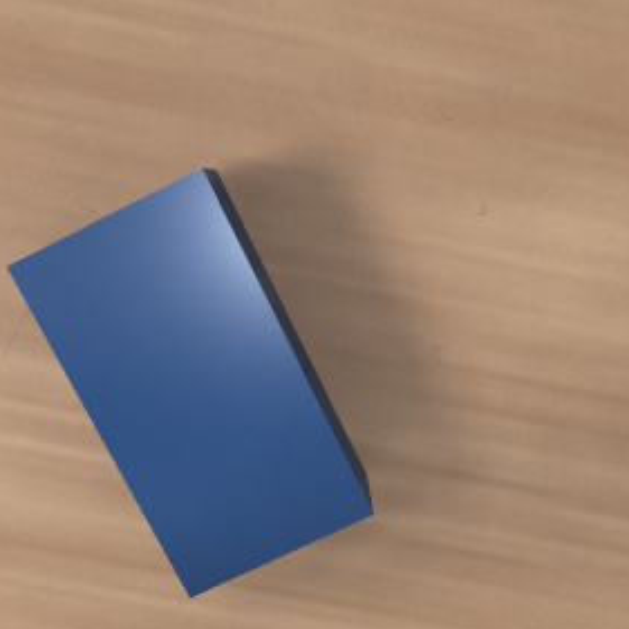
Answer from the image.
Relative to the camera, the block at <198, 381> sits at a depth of 5.0 inches.
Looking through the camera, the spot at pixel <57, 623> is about 6.0 inches away.
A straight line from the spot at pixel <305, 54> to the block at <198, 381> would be 1.9 inches long.
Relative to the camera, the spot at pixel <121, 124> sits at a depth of 5.6 inches.
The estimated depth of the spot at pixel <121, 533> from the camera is 5.9 inches.
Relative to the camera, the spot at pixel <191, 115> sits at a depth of 5.6 inches.
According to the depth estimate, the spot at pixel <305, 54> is 5.5 inches from the camera.
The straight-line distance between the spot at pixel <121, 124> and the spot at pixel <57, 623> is 3.1 inches.
